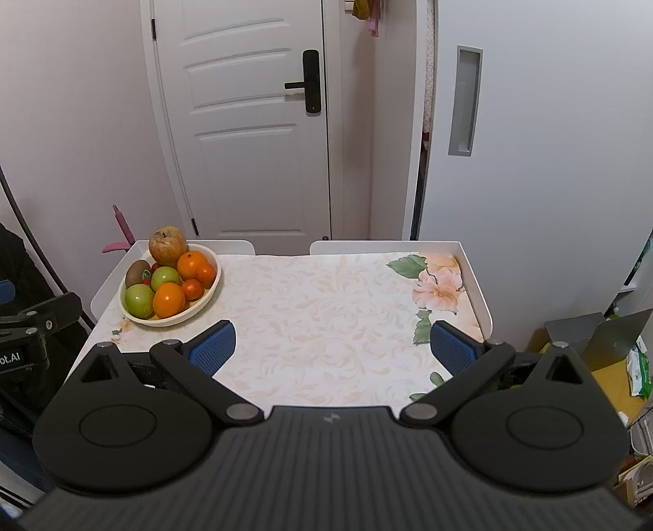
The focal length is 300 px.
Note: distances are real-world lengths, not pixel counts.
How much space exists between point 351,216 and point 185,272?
3.627ft

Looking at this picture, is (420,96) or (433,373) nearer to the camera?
(433,373)

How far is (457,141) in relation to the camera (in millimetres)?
479

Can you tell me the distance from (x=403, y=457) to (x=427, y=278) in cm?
48.4

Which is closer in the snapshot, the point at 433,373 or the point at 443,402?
the point at 443,402

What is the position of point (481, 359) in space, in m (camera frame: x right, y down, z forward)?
(0.043, 0.031, 0.076)

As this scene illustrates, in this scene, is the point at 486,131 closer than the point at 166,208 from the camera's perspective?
Yes

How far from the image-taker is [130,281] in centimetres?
44.9

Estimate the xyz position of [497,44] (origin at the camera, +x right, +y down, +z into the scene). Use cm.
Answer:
(27.6, -34.2, 35.8)

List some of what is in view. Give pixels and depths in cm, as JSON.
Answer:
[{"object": "table", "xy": [326, 310], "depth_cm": 45.6}]

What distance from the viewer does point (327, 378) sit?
36.3 cm

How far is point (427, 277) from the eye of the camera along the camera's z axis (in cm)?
50.4

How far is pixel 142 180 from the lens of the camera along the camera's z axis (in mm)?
1158

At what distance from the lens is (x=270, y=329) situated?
16.82 inches

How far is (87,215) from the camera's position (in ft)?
2.714

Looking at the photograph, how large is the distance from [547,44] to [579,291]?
72.7 cm

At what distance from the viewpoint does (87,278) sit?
0.832 meters

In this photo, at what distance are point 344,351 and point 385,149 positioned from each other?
629 mm
